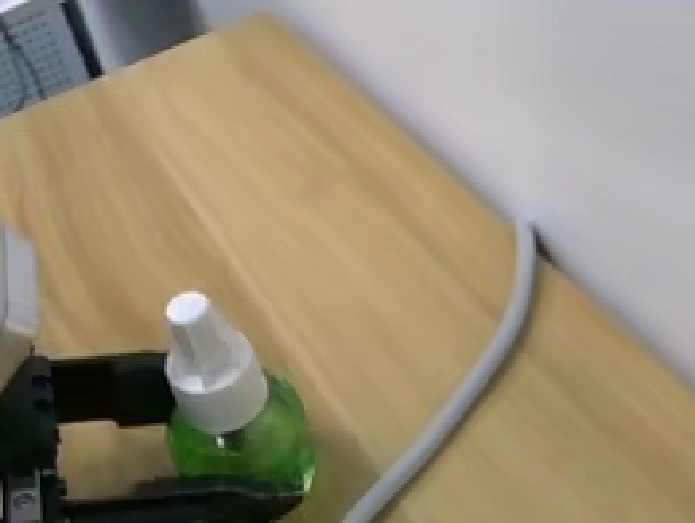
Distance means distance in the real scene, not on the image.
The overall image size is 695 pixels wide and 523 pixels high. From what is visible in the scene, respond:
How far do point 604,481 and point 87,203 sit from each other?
0.322 metres

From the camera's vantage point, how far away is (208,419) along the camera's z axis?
1.100ft

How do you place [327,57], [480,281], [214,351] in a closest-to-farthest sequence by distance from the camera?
[214,351] < [480,281] < [327,57]

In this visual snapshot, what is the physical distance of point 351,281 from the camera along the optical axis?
0.455 m

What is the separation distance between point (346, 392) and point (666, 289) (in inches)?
4.76

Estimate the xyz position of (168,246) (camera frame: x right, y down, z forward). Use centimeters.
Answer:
(-8.7, -0.6, 50.8)

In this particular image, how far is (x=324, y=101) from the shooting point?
0.576 metres

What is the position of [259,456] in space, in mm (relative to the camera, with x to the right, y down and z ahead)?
(-29, 66, 343)

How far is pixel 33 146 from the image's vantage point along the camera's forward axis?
0.615m

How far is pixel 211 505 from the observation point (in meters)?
0.323

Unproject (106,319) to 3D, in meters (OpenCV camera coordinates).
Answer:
(-0.109, 0.027, 0.470)

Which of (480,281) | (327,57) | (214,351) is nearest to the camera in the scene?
(214,351)

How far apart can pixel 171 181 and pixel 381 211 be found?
0.128 metres

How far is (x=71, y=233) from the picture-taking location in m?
0.536

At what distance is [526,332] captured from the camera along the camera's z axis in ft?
1.320

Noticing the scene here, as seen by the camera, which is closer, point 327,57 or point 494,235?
point 494,235

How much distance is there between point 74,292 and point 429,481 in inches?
8.59

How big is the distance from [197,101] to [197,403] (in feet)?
1.035

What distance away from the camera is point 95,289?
0.492 metres

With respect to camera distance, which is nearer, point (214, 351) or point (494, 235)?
point (214, 351)

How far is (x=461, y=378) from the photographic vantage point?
1.276ft

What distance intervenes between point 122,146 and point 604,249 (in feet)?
0.991
